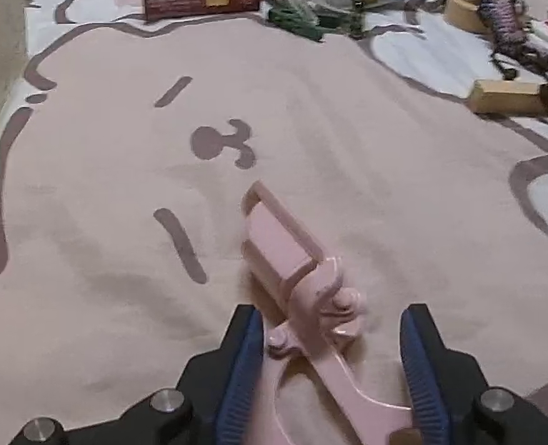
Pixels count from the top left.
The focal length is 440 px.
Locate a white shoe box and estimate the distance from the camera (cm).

not in frame

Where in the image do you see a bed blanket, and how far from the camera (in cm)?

<103, 160>, 18.3 cm

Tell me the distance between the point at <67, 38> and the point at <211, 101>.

approximately 14.6 cm

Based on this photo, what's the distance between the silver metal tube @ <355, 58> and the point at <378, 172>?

not in view

